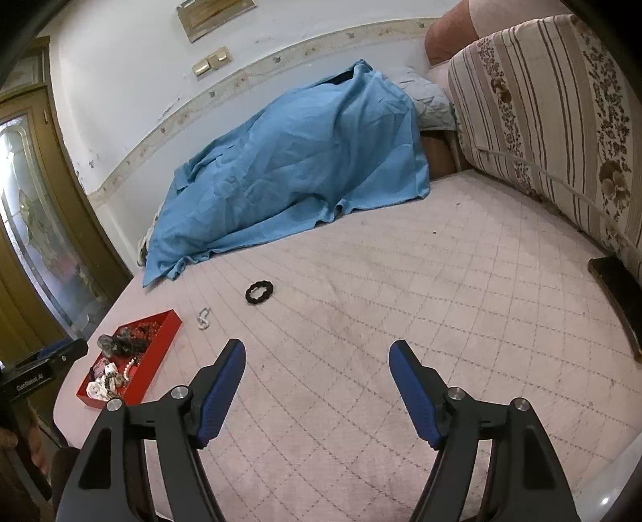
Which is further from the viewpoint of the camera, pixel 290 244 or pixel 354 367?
pixel 290 244

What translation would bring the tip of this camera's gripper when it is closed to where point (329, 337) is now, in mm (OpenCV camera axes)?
(13, 36, 156)

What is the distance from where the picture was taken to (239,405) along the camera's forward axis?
240 mm

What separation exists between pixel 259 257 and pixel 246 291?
0.141 m

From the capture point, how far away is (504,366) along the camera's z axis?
0.515ft

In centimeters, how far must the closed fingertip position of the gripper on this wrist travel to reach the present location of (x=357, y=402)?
11.2

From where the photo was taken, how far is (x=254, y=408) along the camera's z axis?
0.232 m

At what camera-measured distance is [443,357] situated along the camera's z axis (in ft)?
0.649

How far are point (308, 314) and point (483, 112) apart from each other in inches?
21.18

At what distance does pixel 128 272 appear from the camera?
3.843 feet

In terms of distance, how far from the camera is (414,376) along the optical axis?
82 millimetres

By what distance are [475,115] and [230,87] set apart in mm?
867

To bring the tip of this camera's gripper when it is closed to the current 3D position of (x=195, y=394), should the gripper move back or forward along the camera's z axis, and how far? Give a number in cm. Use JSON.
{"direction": "back", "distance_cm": 5.8}

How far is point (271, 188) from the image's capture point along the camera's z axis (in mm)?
603

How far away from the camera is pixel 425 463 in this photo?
13.1cm

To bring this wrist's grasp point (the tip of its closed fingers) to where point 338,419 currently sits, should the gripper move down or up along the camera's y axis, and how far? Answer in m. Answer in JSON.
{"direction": "down", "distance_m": 0.091}

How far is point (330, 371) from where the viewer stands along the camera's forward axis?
24.4 centimetres

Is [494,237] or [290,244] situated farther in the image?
[290,244]

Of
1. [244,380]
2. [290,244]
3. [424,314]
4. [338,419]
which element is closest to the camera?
[338,419]

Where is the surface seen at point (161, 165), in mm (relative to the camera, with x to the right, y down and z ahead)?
(-734, -527, 906)

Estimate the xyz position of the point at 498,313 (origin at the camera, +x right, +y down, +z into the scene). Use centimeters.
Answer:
(18.8, 3.8, 20.2)

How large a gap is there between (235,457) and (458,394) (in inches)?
8.68

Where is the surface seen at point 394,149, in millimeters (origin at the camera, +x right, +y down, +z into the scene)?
(189, -312, 528)

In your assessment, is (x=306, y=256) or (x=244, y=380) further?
(x=306, y=256)

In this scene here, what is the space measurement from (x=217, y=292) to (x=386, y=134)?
21.49 inches

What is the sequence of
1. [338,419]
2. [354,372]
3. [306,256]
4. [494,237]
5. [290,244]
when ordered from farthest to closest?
[290,244] → [306,256] → [494,237] → [354,372] → [338,419]

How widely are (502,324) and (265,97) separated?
99.3cm
